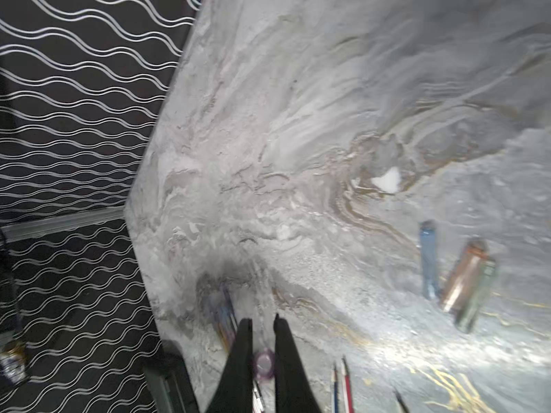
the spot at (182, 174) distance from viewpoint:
435 mm
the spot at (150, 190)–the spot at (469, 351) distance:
619 mm
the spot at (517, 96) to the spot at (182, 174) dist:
436 mm
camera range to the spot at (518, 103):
134 mm
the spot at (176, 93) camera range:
400 mm
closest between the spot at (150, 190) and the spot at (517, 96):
the spot at (517, 96)
